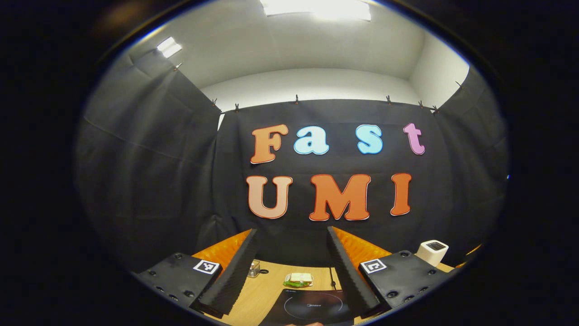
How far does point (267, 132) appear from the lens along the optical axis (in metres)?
0.985

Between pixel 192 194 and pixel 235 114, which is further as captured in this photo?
pixel 235 114

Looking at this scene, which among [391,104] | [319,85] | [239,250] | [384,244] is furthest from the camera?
[319,85]

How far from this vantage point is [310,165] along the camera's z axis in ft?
2.721

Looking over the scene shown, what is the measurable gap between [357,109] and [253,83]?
185.8cm

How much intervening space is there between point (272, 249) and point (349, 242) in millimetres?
864

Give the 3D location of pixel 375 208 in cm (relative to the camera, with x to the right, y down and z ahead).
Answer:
(48.4, 28.0, 66.4)

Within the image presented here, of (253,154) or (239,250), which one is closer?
(239,250)

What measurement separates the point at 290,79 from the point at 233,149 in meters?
1.599

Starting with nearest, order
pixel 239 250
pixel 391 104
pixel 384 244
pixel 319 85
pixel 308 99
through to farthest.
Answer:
pixel 239 250 → pixel 384 244 → pixel 391 104 → pixel 308 99 → pixel 319 85

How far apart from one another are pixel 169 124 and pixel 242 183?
66.2 cm

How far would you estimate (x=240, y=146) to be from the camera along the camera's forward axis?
1008 mm

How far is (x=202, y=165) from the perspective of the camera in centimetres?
86.4

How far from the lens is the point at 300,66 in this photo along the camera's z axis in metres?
1.887

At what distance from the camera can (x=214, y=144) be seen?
103.6 cm

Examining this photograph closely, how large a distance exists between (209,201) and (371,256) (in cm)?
100.2

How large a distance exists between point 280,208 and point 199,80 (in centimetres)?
307.6

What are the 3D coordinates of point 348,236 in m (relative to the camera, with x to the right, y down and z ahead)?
(0.057, 0.080, 0.115)

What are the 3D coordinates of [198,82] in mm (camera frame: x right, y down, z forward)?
(-1869, -1907, 2045)

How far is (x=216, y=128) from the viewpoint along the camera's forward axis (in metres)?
1.110

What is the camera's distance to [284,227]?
780mm

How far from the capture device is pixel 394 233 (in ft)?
1.919

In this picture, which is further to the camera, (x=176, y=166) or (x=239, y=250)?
(x=176, y=166)
